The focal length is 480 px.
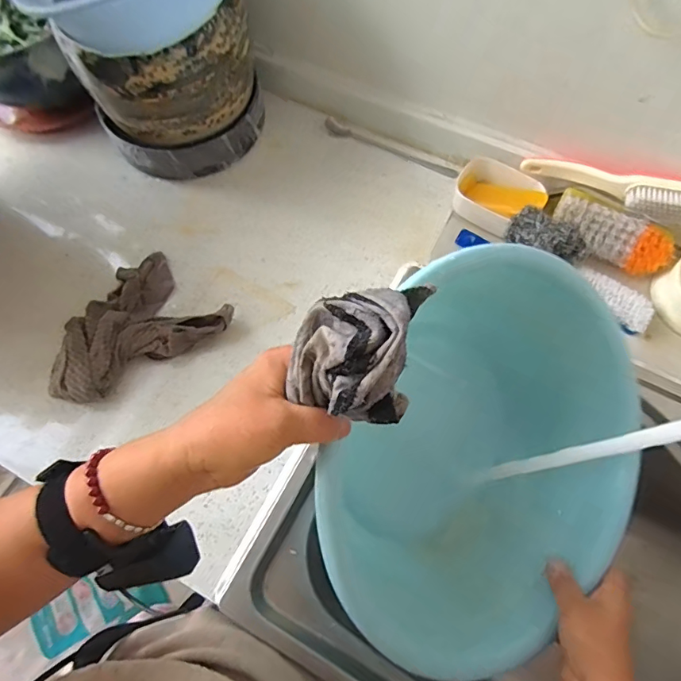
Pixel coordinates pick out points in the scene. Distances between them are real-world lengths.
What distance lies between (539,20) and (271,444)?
498 mm

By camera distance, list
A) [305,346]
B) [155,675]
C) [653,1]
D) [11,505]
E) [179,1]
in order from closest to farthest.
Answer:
1. [305,346]
2. [11,505]
3. [155,675]
4. [653,1]
5. [179,1]

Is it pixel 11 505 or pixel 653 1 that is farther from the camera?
pixel 653 1

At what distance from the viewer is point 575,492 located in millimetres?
493

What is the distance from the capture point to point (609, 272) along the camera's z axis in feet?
1.891

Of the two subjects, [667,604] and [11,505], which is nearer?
[11,505]

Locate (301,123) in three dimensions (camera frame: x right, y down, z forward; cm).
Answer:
(-5.5, -30.4, 67.3)

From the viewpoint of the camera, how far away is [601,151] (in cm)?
56.4

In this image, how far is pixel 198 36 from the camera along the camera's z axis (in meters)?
0.501

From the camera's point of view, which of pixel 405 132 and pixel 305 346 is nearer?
pixel 305 346

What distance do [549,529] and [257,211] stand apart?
1.643 ft

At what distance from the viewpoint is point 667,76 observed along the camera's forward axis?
1.522ft

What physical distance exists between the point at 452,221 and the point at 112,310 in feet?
1.394

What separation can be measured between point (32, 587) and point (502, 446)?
16.58 inches

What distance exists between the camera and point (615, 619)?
0.401m

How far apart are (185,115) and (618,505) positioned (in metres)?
0.631

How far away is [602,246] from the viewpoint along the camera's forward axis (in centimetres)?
56.7

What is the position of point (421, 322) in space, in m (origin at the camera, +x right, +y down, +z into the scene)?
(0.077, -0.017, 0.461)

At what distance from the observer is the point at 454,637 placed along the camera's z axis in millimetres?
393

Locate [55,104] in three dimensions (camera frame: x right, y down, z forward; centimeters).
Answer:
(-39.7, -32.9, 66.9)

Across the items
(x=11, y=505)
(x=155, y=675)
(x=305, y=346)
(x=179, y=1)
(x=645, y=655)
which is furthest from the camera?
(x=645, y=655)

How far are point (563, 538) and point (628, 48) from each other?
48.3cm

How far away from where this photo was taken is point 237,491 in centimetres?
49.3
